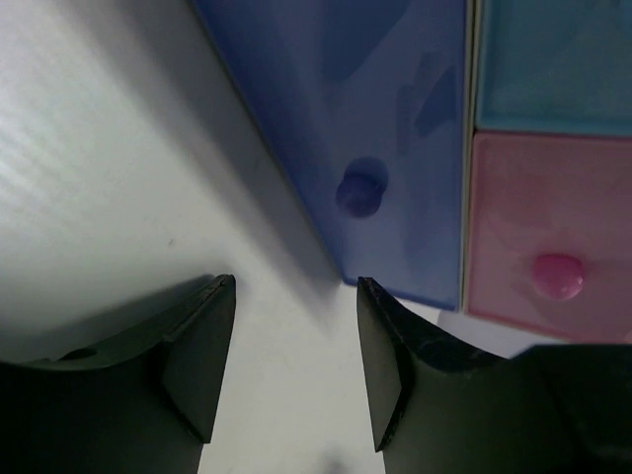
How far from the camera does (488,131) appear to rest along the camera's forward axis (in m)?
0.115

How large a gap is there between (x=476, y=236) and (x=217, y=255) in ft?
0.362

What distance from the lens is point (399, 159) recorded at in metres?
0.141

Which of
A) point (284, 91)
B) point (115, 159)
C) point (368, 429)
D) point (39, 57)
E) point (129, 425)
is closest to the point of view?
point (129, 425)

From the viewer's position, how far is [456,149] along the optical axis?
0.126 metres

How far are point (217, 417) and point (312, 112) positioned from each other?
0.135 meters

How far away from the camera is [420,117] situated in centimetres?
11.8

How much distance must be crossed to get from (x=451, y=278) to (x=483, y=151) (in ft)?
0.343

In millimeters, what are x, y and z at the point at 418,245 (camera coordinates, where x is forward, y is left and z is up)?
(194, -55, -2)

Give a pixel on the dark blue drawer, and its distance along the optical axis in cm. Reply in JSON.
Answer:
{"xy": [394, 119], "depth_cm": 12.3}

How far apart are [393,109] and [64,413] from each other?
0.110 m

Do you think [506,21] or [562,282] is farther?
[562,282]

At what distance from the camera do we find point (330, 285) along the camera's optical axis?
26.1 centimetres

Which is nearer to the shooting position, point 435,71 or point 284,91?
point 435,71

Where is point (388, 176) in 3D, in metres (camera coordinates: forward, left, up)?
(0.152, -0.031, 0.025)

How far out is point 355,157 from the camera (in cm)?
14.9

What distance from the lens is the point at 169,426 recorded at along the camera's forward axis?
81 millimetres

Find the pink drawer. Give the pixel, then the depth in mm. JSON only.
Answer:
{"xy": [548, 237], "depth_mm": 151}

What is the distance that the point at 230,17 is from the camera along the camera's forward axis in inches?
4.41
